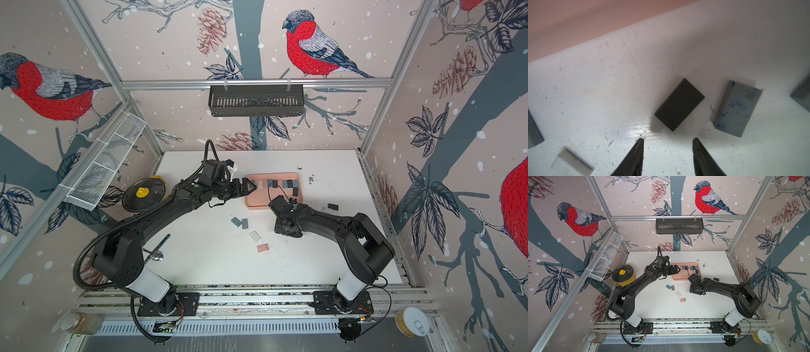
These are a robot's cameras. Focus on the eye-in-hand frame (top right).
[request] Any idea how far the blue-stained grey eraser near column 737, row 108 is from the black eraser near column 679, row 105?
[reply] 5.1 cm
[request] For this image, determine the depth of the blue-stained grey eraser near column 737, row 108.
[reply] 8.9 cm
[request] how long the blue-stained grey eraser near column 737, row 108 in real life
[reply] 4.4 cm
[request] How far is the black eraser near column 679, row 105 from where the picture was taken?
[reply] 9.7 cm
